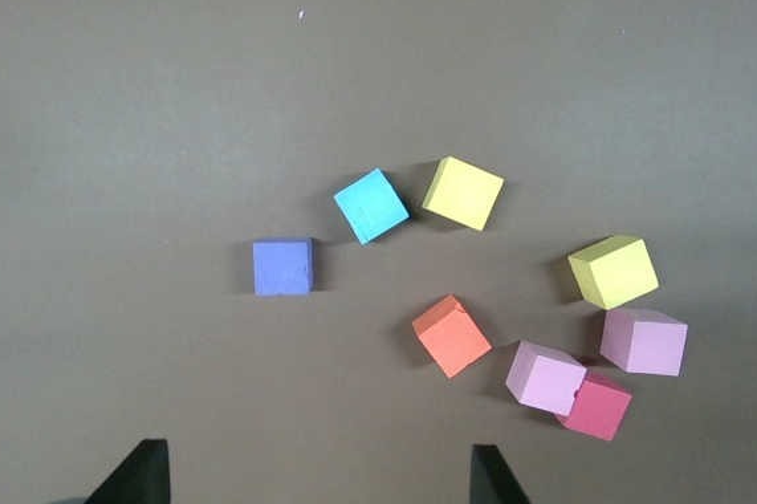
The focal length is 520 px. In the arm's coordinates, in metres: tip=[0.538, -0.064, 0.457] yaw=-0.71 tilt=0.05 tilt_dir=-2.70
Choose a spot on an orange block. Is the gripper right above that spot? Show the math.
Orange block: pixel (450, 336)
Going straight down, the gripper lands at: (352, 277)
Offset right in the picture ≈ 0.109 m
Offset up in the picture ≈ -0.059 m
Picture right, in the arm's axes = (cos(yaw), sin(yaw)) = (cos(-0.71), sin(-0.71)) = (0.758, -0.652)
Picture up, in the arm's axes = (-sin(yaw), cos(yaw)) = (0.652, 0.758)
Move = offset right · picture right + offset up · picture up = 0.109 · (0.758, -0.652) + (-0.059) · (0.652, 0.758) = (0.044, -0.116) m
Goal = tip + move = (0.538, -0.064) + (0.044, -0.116) = (0.582, -0.180) m
Distance to move = √(0.044² + (-0.116)²) = 0.124 m
Lined up (within 0.02 m)? 0.124 ≥ 0.02, so no
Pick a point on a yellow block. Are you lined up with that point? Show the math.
Yellow block: pixel (462, 194)
Going straight down, the gripper lands at: (352, 277)
Offset right in the picture ≈ 0.121 m
Offset up in the picture ≈ 0.096 m
Picture right, in the arm's axes = (cos(yaw), sin(yaw)) = (cos(-0.71), sin(-0.71)) = (0.758, -0.652)
Picture up, in the arm's axes = (-sin(yaw), cos(yaw)) = (0.652, 0.758)
Move = offset right · picture right + offset up · picture up = 0.121 · (0.758, -0.652) + 0.096 · (0.652, 0.758) = (0.154, -0.006) m
Goal = tip + move = (0.538, -0.064) + (0.154, -0.006) = (0.692, -0.070) m
Distance to move = √(0.154² + (-0.006)²) = 0.154 m
Lined up (within 0.02 m)? 0.154 ≥ 0.02, so no
